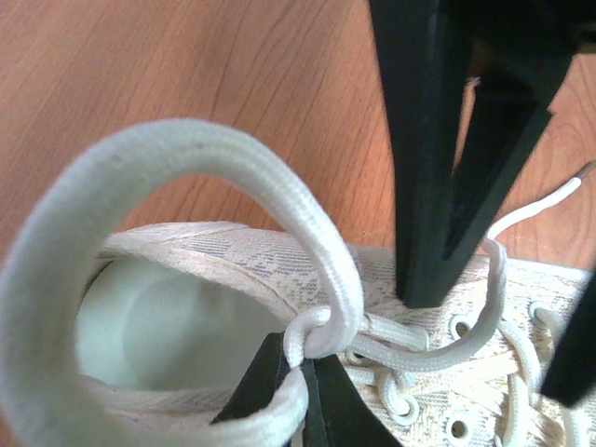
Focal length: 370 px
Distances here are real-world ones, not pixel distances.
From the point at (x=126, y=84) to the point at (x=433, y=430) it is 0.219 metres.
From the point at (x=545, y=405) to the point at (x=539, y=293) it is 0.034 metres.
From the point at (x=508, y=44) to the point at (x=505, y=383) it is 0.092 metres.
Measured from the camera, the point at (x=539, y=293) is 0.118 metres away.
